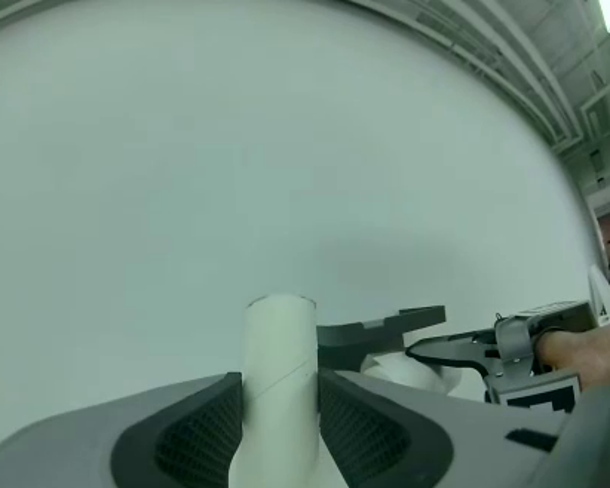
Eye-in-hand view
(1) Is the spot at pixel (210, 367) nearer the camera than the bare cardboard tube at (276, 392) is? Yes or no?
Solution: no
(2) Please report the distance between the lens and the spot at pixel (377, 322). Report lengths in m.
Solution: 0.243m
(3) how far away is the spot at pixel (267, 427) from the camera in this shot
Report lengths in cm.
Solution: 9.3cm
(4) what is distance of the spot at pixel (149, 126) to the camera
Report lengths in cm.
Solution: 30.3cm
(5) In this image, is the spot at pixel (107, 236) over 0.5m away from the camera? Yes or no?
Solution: no
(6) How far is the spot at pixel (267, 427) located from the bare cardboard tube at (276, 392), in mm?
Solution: 21mm
